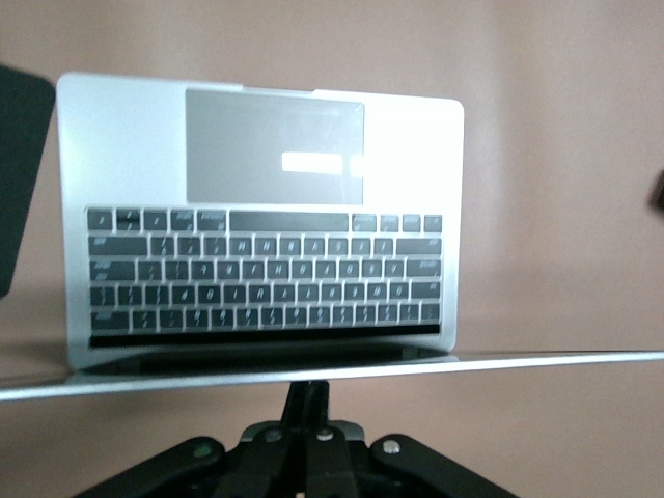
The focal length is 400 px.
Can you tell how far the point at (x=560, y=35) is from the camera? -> 13.7 inches
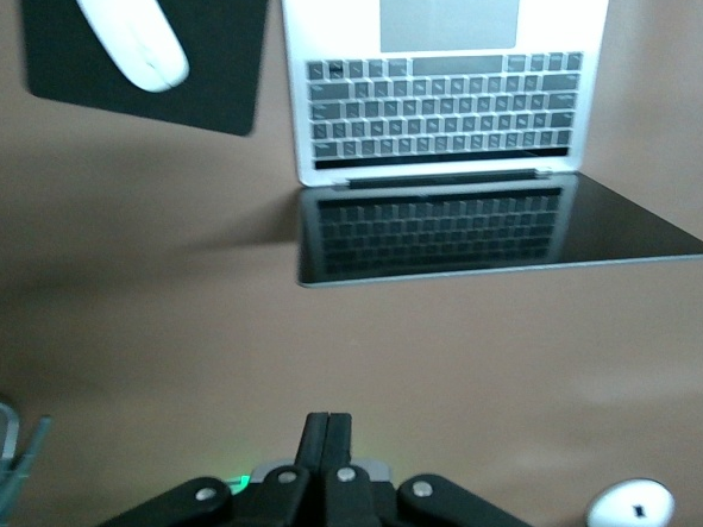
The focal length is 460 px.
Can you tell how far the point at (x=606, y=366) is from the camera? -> 24.3 inches
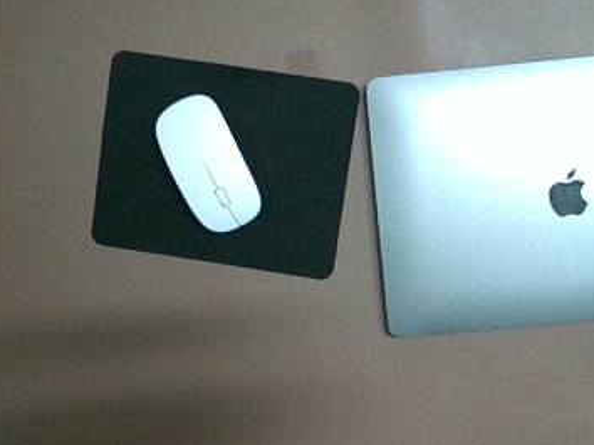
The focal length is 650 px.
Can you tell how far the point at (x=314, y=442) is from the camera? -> 21.4 inches
